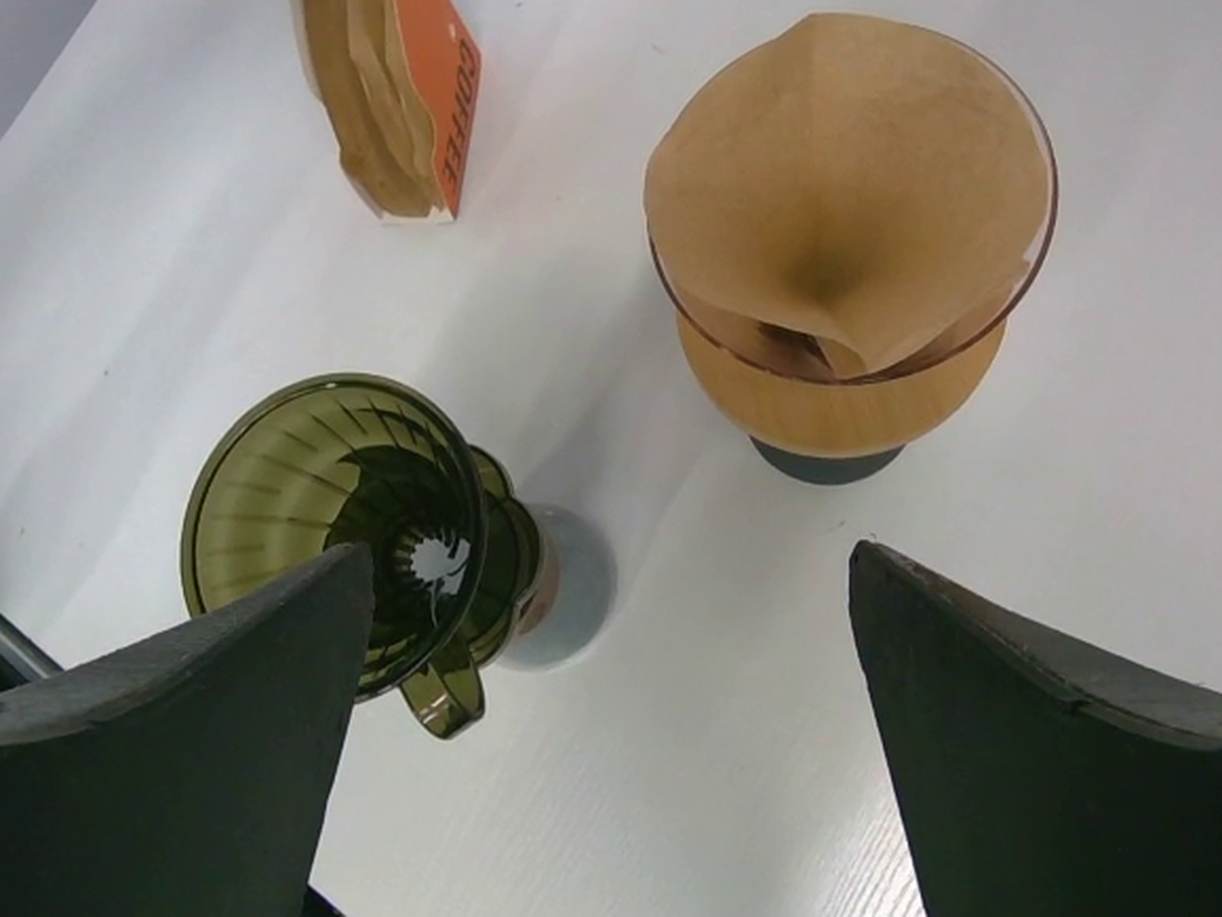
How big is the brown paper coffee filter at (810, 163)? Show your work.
Actual size ≈ 10.9 cm
Edge pixels: (691, 101), (1021, 275)
Size in the image = √((1021 − 691)² + (275 − 101)²) = 373 px
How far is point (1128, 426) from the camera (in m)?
0.400
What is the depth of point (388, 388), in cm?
26.6
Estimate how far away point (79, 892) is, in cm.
6.9
